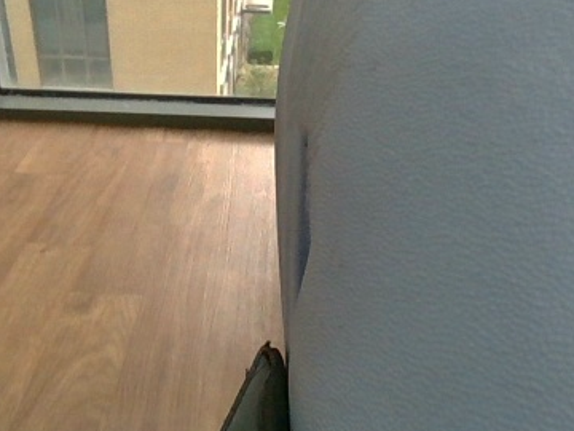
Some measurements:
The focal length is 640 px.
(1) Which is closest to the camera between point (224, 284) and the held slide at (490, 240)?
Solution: the held slide at (490, 240)
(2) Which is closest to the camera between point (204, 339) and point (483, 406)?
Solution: point (483, 406)
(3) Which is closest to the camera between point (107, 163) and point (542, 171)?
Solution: point (542, 171)
